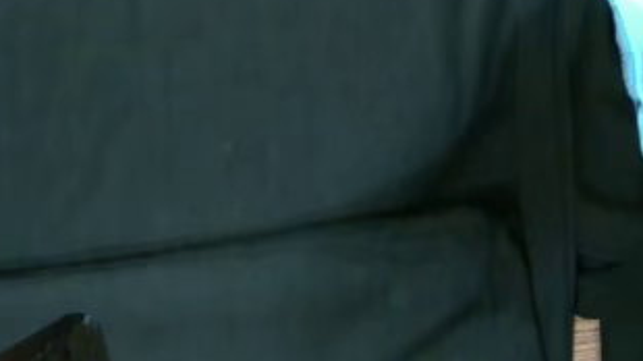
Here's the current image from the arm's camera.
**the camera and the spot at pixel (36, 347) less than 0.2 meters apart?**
Yes.

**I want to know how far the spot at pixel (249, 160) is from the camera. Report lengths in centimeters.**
32 centimeters.

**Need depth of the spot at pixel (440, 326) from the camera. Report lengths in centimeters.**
31 centimeters.

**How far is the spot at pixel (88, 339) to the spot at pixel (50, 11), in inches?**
11 inches.

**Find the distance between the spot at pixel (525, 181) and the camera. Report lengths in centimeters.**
28 centimeters.

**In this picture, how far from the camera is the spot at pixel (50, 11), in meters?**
0.33 meters.

